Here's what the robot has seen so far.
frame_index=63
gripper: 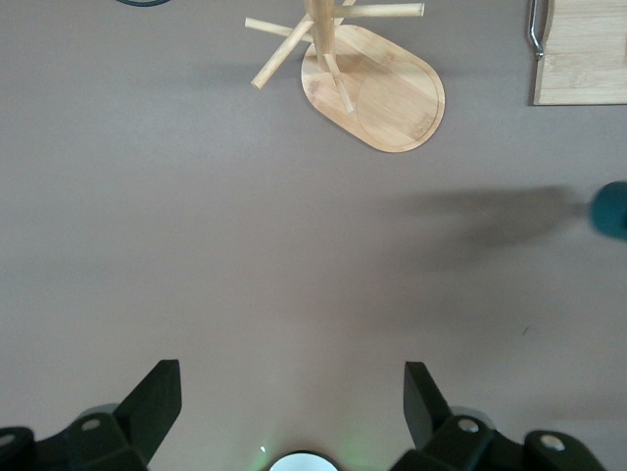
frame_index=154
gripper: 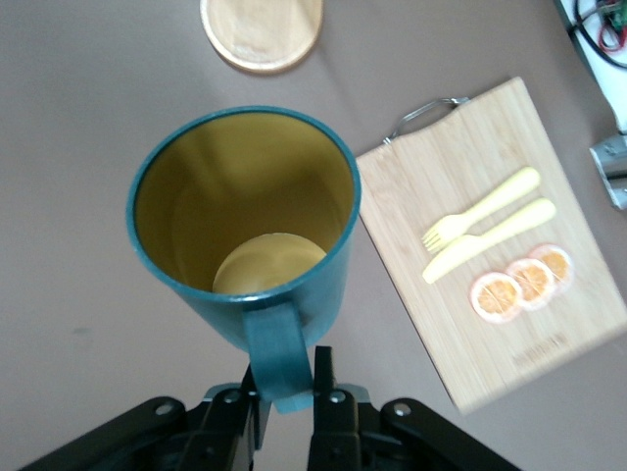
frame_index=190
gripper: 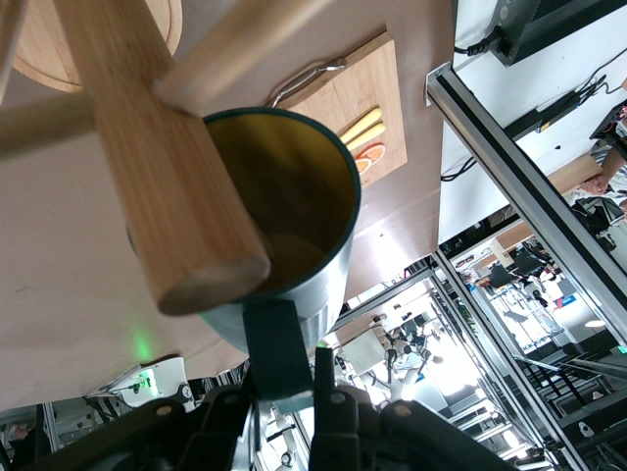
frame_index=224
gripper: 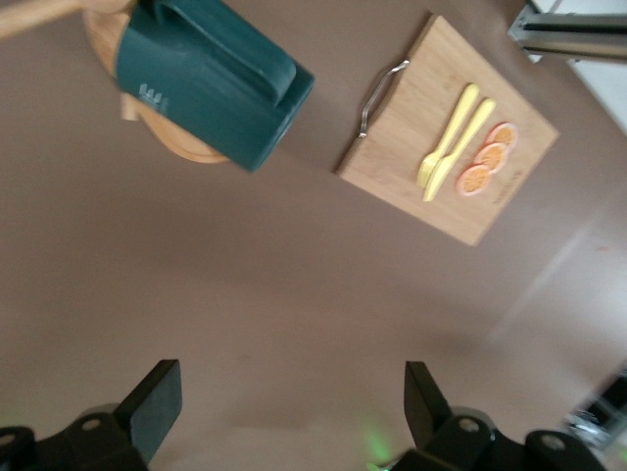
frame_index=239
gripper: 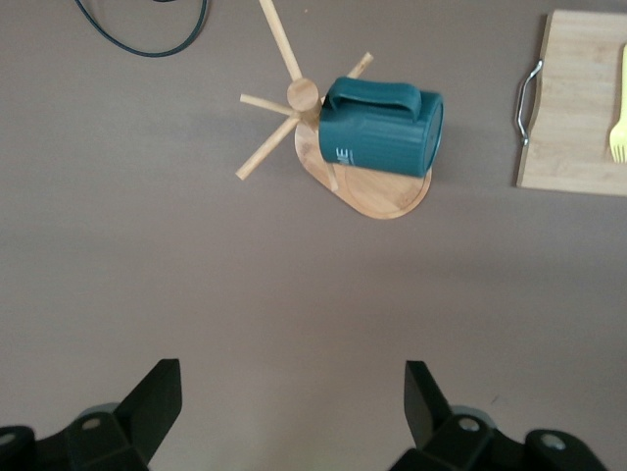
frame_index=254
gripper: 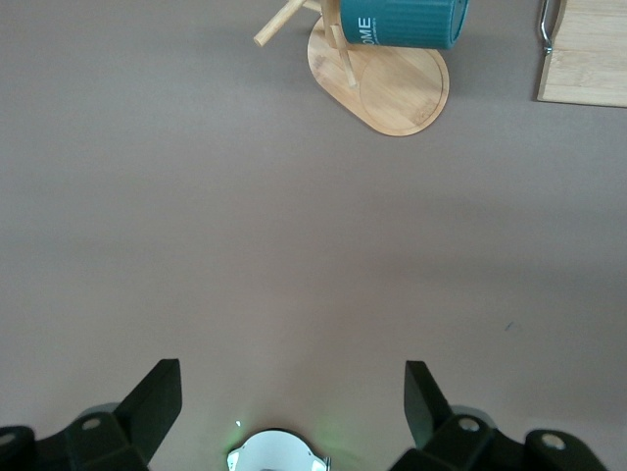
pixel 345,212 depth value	0.611 m
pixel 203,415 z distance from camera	0.722 m
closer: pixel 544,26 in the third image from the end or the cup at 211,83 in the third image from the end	the cup at 211,83 in the third image from the end
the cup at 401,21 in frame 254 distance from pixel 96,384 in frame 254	0.784 m
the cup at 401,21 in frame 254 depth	0.322 m
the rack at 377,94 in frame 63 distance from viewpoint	0.554 m
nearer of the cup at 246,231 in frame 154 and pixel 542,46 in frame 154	the cup at 246,231 in frame 154
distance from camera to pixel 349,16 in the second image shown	0.445 m
